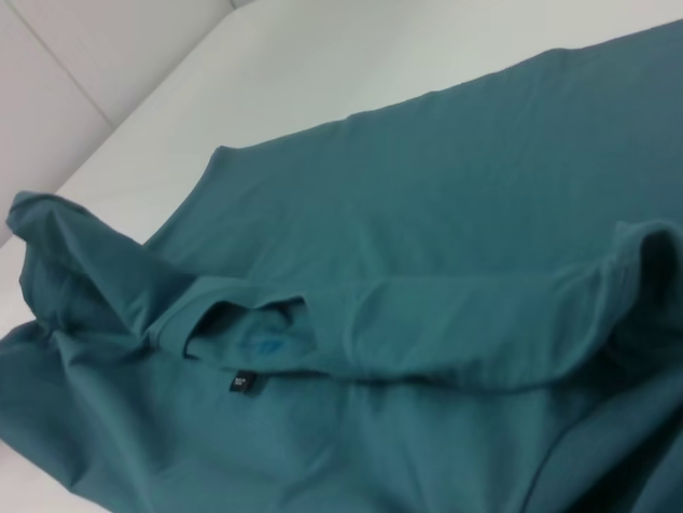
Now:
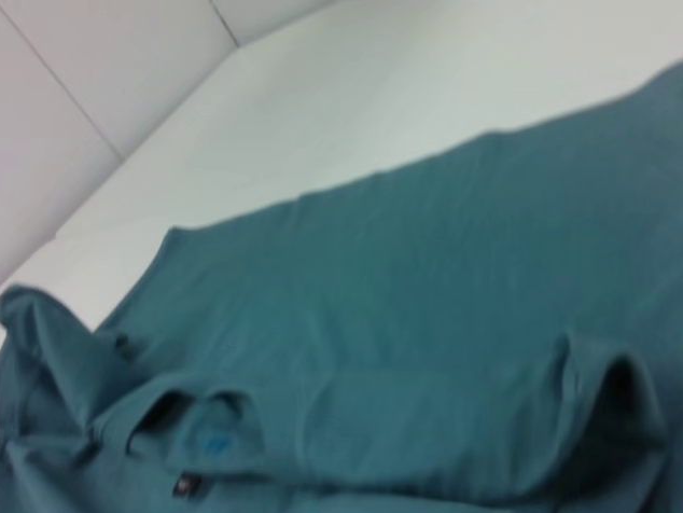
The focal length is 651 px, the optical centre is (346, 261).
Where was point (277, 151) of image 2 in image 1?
[274, 120]
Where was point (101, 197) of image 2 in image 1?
[92, 166]
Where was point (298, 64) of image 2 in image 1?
[298, 23]
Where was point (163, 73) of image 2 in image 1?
[156, 33]
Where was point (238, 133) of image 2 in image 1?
[234, 99]
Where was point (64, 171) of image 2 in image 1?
[53, 138]
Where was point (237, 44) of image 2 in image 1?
[234, 6]
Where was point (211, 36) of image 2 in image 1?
out of view
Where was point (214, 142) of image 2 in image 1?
[209, 109]
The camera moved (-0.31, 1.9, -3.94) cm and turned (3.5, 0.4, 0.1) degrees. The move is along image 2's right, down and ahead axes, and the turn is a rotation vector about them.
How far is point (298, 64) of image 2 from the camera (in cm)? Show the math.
Same point in image 1: (298, 23)
Lens distortion: small
Corrected for the turn = (298, 23) rotated by (-3.5, -0.4, -0.1) degrees = (294, 67)
Shift in x = 294 - 298 = -4 px, too small to triangulate
Estimated depth ≈ 101.7 cm
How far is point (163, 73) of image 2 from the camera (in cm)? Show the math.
Same point in image 1: (156, 33)
Lens distortion: small
Corrected for the turn = (156, 33) rotated by (-3.5, -0.4, -0.1) degrees = (154, 77)
Shift in x = 154 - 163 = -9 px, too small to triangulate
Estimated depth ≈ 122.8 cm
